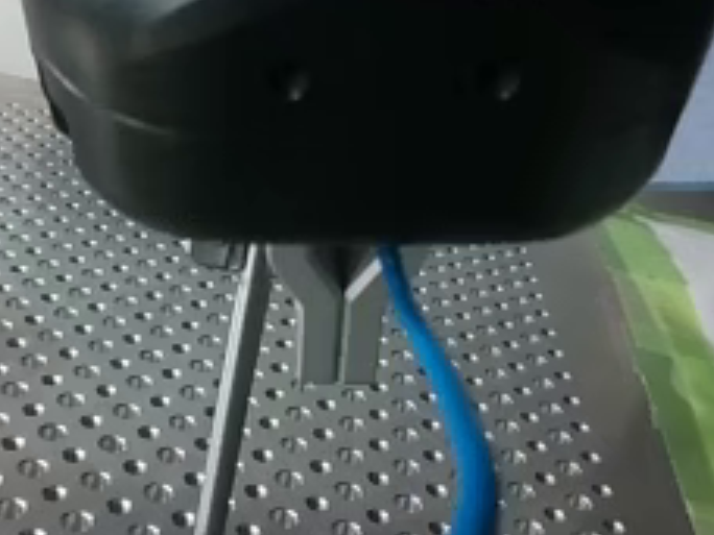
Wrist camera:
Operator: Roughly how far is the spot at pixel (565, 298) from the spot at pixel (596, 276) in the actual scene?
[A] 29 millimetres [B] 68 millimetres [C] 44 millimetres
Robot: C
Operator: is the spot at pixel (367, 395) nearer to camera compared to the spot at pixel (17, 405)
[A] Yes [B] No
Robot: B
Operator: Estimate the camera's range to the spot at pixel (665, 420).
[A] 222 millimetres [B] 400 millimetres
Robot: B
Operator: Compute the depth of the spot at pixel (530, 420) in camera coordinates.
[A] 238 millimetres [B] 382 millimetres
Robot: B
